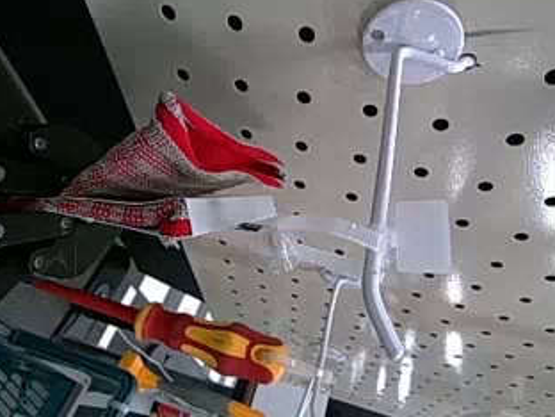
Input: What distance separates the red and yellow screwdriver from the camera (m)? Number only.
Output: 0.241
